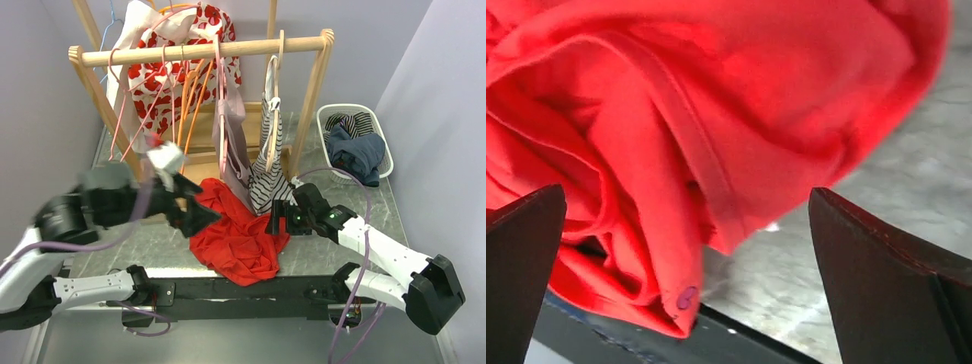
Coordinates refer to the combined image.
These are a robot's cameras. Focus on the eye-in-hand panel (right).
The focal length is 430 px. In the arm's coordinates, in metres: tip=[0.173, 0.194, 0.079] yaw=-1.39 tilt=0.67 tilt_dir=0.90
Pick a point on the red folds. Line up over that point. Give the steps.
Red folds: at (702, 101)
Spot straight below the gripper: (697, 183)
Gap right in the image ≈ 0.001 m
Gap up in the image ≈ 0.030 m
Image right, in the arm's axes = (cos(yaw), sin(yaw)) = (cos(-1.39), sin(-1.39)) = (0.180, -0.984)
Image up, in the arm's axes = (-sin(yaw), cos(yaw)) = (0.984, 0.180)
Move = gap right * image right + gap up * image up = 0.001 * (0.180, -0.984) + 0.030 * (0.984, 0.180) = (0.030, 0.004) m
New position = tip + move = (0.173, 0.194) + (0.030, 0.004) = (0.203, 0.198) m
Distance to move = sqrt(0.030^2 + 0.004^2) = 0.030 m
Lined up before moving (within 0.02 m)? 0.030 >= 0.02, so no
